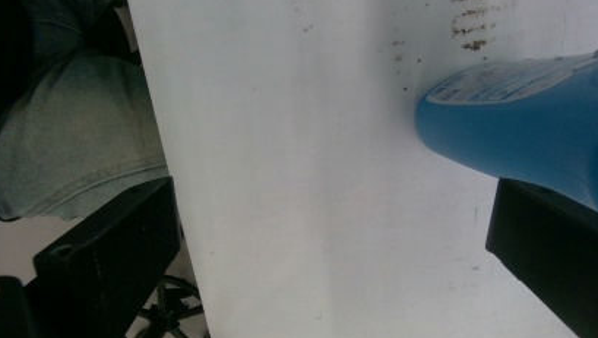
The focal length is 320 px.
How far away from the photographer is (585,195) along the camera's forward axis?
85 mm

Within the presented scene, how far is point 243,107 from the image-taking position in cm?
23.8

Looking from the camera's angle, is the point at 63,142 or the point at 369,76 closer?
the point at 369,76

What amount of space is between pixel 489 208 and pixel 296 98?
0.177 metres

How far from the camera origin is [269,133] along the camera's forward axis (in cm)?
24.3

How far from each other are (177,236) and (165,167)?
11.31 inches

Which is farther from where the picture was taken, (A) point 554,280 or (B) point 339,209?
(B) point 339,209

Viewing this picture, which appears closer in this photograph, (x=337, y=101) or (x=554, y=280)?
(x=554, y=280)

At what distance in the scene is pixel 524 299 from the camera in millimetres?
271

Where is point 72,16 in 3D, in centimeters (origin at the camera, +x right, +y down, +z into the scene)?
(-26.4, -17.7, 37.0)

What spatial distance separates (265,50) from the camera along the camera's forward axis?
22.8 cm

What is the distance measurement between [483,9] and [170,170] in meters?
0.258

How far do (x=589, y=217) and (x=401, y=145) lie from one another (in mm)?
176

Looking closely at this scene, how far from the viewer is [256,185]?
9.94 inches

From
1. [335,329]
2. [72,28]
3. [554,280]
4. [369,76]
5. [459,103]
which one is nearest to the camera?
[554,280]

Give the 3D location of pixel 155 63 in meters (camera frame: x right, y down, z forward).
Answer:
(-0.105, -0.077, 0.232)

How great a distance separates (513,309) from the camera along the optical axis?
0.899 feet

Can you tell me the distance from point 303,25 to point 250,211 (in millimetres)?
146

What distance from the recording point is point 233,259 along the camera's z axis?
26.8cm

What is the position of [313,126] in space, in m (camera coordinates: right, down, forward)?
(0.011, -0.032, 0.240)

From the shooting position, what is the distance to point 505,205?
0.290 ft

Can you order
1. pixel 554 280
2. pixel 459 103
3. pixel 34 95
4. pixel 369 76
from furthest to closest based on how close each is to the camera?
pixel 34 95
pixel 369 76
pixel 459 103
pixel 554 280

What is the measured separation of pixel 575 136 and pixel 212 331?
0.965 feet
